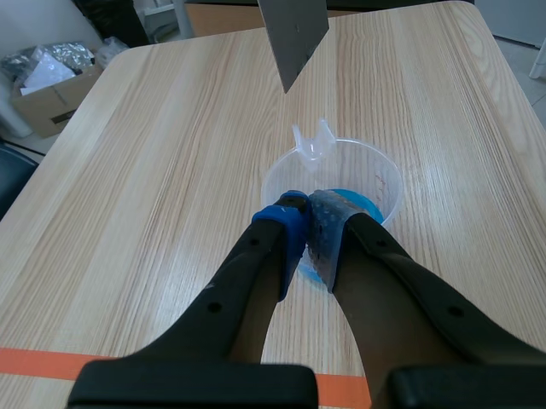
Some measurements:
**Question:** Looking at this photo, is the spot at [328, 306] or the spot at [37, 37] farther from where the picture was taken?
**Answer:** spot at [37, 37]

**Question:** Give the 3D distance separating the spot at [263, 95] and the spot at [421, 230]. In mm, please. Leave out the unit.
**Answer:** 274

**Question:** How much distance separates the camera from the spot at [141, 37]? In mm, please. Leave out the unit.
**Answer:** 2015

